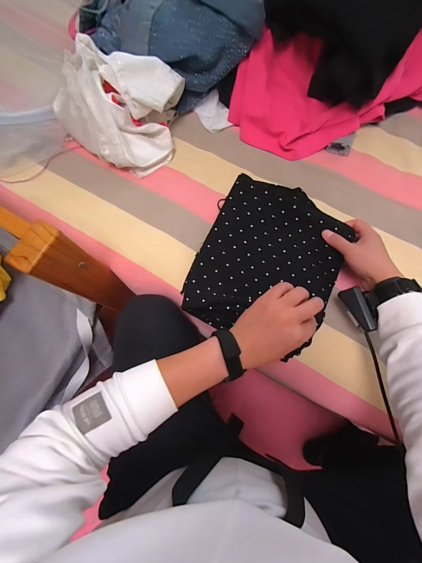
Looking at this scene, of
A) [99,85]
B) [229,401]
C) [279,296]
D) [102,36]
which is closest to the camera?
[279,296]

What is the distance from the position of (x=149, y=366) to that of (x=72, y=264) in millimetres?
206

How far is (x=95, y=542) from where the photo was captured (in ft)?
0.666

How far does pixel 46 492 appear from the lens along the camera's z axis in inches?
8.63

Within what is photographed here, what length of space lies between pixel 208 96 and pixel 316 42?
0.807 ft

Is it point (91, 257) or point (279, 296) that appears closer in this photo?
point (279, 296)

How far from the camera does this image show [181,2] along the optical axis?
1.626 feet

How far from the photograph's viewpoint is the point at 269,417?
2.631ft

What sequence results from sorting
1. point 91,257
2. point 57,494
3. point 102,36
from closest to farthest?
point 57,494 < point 91,257 < point 102,36

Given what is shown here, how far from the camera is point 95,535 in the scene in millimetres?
207

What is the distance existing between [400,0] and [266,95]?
0.227 metres

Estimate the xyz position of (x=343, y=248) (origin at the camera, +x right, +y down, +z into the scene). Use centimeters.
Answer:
(21.9, -5.5, 41.9)

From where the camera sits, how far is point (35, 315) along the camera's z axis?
0.542 meters

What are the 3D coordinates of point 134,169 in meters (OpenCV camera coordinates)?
(-0.167, -0.244, 0.553)

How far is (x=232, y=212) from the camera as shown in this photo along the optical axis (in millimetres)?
449

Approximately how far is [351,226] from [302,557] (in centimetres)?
45.4

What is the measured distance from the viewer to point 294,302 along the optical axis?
33.6 cm

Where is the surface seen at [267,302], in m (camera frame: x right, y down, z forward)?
(0.077, 0.029, 0.345)

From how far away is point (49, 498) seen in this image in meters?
0.217

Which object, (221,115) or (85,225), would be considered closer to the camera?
(85,225)

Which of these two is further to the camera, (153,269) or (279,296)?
(153,269)

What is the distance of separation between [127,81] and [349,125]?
0.462 metres

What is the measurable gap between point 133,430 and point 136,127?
551mm
